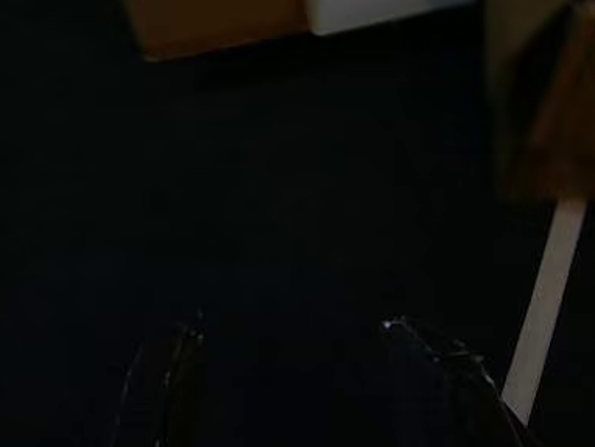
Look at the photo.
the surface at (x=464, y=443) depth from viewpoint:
8 centimeters.
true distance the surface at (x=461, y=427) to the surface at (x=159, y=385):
4 centimeters.
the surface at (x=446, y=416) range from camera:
8 centimeters.
